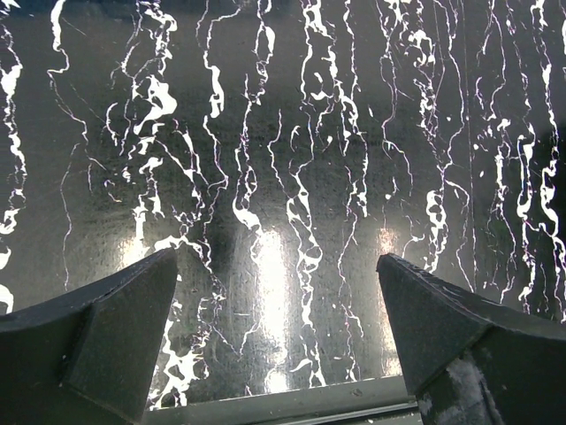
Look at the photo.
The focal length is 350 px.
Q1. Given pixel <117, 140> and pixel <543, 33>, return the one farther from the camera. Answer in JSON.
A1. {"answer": "pixel <543, 33>"}

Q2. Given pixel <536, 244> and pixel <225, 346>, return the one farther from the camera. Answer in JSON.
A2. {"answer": "pixel <536, 244>"}

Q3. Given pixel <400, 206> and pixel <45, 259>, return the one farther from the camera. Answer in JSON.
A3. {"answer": "pixel <400, 206>"}

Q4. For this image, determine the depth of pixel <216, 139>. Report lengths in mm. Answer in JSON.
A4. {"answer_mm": 339}

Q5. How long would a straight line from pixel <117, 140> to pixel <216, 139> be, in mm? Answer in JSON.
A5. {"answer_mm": 91}

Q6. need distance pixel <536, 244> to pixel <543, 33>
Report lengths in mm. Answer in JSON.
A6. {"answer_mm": 279}

